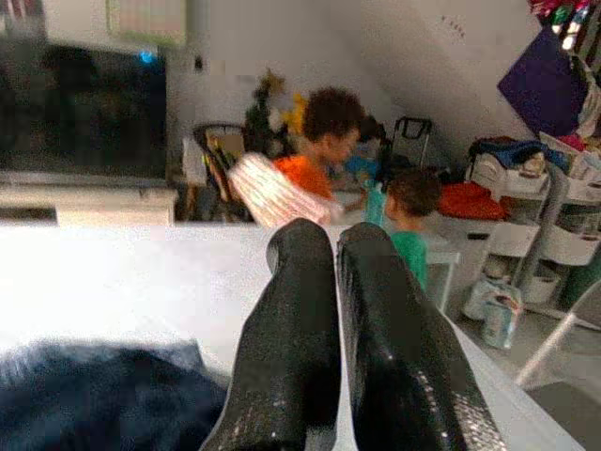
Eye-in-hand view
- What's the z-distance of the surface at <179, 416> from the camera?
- 21.7 centimetres
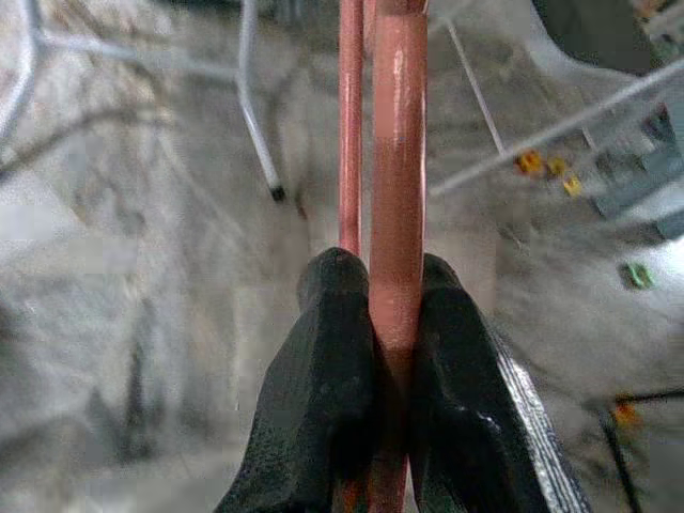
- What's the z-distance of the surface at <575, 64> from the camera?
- 72.4 centimetres
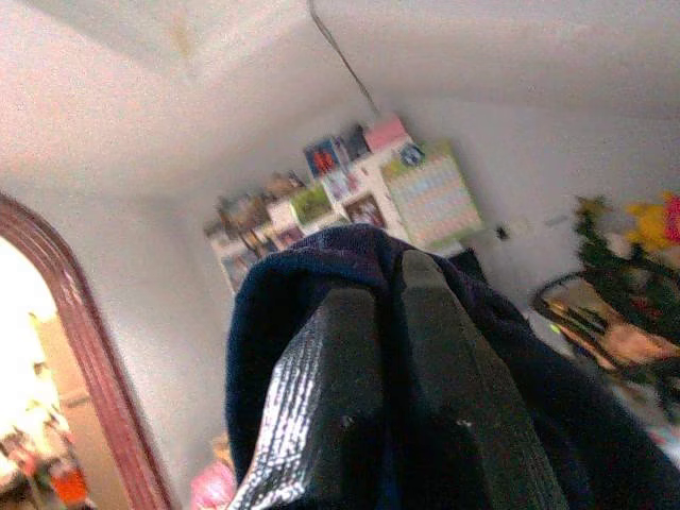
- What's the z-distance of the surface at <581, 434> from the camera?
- 9.1 centimetres
